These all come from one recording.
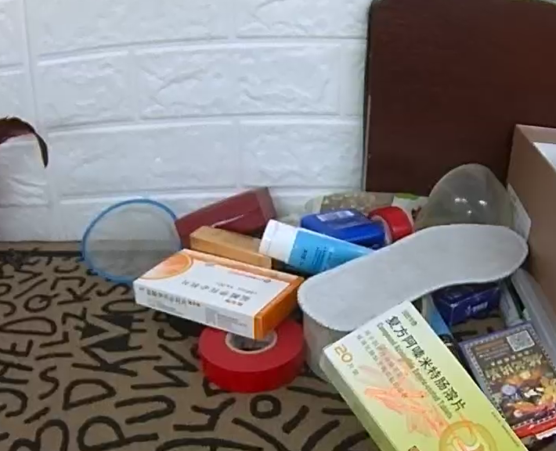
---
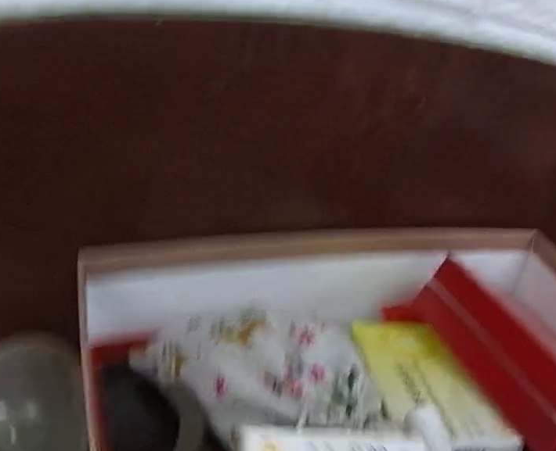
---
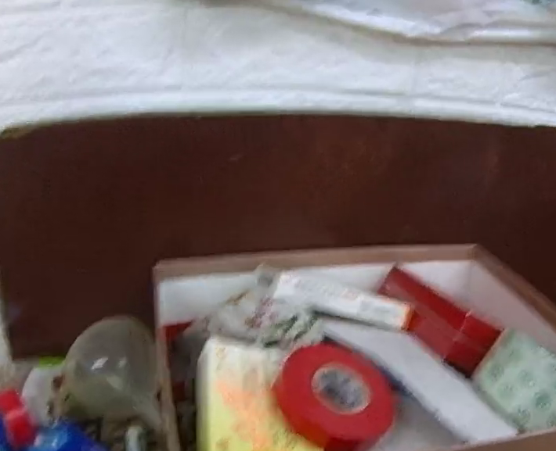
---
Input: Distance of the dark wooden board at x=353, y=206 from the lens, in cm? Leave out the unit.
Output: 51.5
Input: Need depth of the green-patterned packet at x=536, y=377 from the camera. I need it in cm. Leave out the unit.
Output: 34.4
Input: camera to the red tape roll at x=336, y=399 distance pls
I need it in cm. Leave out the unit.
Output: 32.5
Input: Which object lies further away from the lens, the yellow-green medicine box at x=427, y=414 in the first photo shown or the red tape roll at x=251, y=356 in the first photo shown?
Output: red tape roll
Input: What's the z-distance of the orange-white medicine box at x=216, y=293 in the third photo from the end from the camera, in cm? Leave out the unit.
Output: 42.0
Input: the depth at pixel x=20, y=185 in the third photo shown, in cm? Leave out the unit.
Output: 44.0
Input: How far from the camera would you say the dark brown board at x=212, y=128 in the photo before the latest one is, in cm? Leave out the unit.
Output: 29.2
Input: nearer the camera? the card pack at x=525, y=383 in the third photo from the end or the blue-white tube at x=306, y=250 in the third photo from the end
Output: card pack
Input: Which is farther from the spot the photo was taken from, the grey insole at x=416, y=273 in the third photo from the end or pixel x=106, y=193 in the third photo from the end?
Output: pixel x=106, y=193 in the third photo from the end
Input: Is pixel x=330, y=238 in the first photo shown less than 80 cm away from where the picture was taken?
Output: Yes
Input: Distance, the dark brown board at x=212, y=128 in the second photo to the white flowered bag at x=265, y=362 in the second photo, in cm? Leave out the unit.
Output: 12.5
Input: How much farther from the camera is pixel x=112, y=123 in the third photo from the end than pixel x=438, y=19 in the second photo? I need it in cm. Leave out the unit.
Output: 23.1
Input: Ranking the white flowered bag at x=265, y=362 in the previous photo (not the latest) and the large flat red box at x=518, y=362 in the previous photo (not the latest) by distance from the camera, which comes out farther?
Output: large flat red box
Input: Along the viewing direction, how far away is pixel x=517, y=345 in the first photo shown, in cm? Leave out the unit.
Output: 37.5
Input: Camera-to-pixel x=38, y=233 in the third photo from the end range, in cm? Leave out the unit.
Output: 60.9
